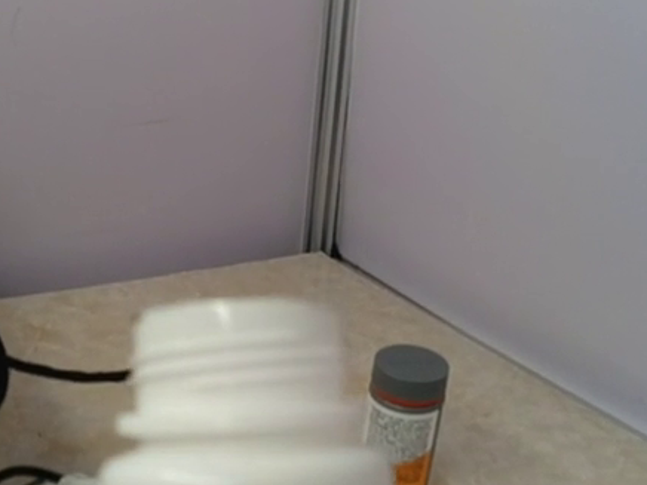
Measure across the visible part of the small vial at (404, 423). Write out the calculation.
True span: about 5.0 cm
Edge pixels: (367, 417), (439, 430)
Span in pixels = sqrt((439 - 367)^2 + (430 - 417)^2) = 73 px
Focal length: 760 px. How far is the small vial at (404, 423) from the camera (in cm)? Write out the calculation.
Depth = focal length * true span / span in pixels = 760 * 5.0 / 73 = 52.1 cm
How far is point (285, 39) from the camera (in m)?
0.953
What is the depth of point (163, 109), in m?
0.889
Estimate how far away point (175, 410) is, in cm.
7.3
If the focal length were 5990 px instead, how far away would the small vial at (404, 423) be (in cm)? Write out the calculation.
Depth = focal length * true span / span in pixels = 5990 * 5.0 / 73 = 410.3 cm
